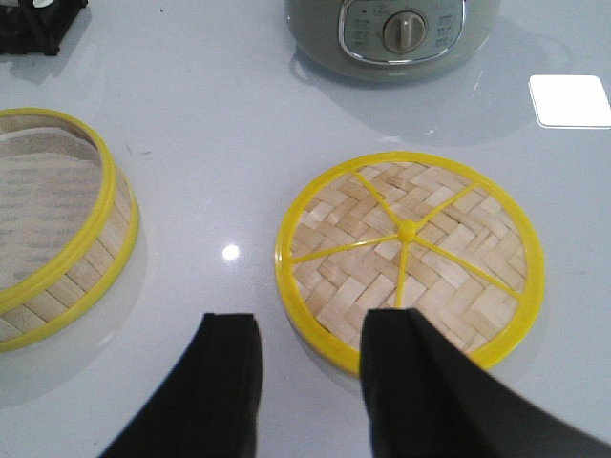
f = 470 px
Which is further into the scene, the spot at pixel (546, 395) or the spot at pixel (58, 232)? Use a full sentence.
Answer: Comparing how far the spot at pixel (546, 395) and the spot at pixel (58, 232) are from the camera, the farther is the spot at pixel (58, 232).
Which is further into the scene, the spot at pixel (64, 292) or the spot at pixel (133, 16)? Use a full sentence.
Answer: Comparing how far the spot at pixel (64, 292) and the spot at pixel (133, 16) are from the camera, the farther is the spot at pixel (133, 16).
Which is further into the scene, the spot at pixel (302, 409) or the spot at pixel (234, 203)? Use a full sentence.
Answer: Comparing how far the spot at pixel (302, 409) and the spot at pixel (234, 203) are from the camera, the farther is the spot at pixel (234, 203).
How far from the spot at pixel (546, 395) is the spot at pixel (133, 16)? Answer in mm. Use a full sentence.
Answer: The straight-line distance between the spot at pixel (133, 16) and the spot at pixel (546, 395) is 660 millimeters.
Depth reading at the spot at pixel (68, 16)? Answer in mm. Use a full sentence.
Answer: The estimated depth of the spot at pixel (68, 16) from the camera is 644 millimeters.
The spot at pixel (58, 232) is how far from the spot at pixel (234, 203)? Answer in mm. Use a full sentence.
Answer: The distance from the spot at pixel (234, 203) to the spot at pixel (58, 232) is 155 millimeters.
